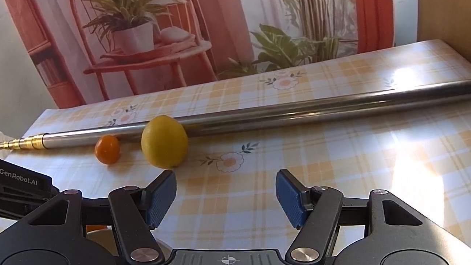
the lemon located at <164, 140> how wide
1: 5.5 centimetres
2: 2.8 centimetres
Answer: 1
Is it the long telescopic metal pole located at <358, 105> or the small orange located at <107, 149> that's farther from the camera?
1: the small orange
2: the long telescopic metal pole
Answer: 1
